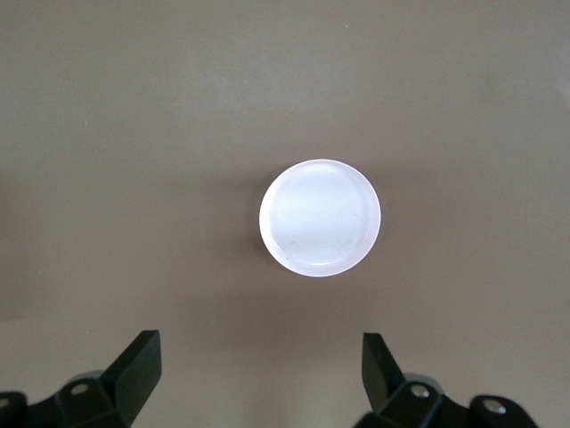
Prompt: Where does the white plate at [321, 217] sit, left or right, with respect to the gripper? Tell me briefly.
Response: Looks like right.

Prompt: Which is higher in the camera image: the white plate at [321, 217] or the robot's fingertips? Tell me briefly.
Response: In the camera image, the white plate at [321, 217] appears higher than the robot's fingertips.

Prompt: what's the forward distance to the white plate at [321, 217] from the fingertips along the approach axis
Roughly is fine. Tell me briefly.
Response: About 38 cm.

